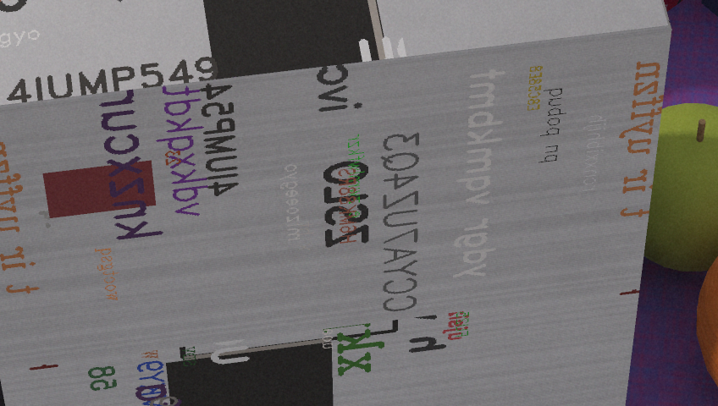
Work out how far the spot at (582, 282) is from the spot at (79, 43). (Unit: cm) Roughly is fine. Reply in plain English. 17 cm or so.
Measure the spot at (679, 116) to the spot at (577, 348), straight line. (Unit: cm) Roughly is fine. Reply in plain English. Roughly 21 cm in a straight line.
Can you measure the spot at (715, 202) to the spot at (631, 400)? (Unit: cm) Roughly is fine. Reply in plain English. roughly 8 cm
